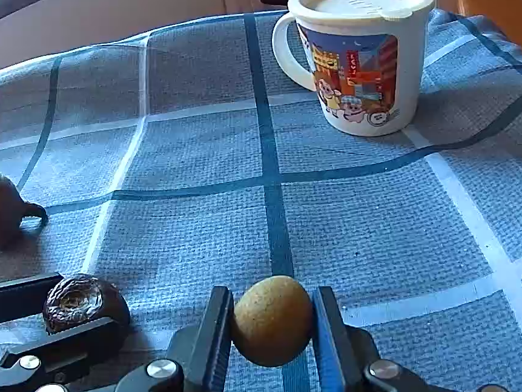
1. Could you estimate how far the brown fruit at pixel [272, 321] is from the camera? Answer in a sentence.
The brown fruit at pixel [272, 321] lies at roughly 10 cm from the camera.
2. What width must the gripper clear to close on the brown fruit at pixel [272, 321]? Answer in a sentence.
For the brown fruit at pixel [272, 321], the width is 3 cm.
